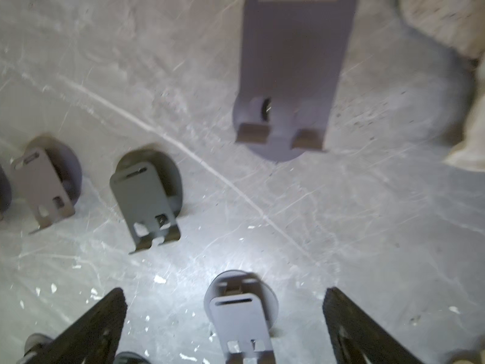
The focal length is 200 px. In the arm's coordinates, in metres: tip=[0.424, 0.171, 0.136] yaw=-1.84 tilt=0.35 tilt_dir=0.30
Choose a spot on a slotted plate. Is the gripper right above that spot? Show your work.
Slotted plate: pixel (33, 173)
Where the gripper would land: (245, 212)
Gap right in the image: about -0.242 m
Gap up in the image: about 0.036 m
Image right, in the arm's axes = (cos(yaw), sin(yaw)) = (cos(-1.84), sin(-1.84)) = (-0.266, -0.964)
Image up, in the arm's axes = (-sin(yaw), cos(yaw)) = (0.964, -0.266)
Move = gap right * image right + gap up * image up = -0.242 * (-0.266, -0.964) + 0.036 * (0.964, -0.266) = (0.099, 0.224) m
Target = tip + move = (0.424, 0.171) + (0.099, 0.224) = (0.523, 0.395) m
Distance to move = sqrt(0.099^2 + 0.224^2) = 0.245 m
Lined up (within 0.02 m)? 0.245 >= 0.02, so no
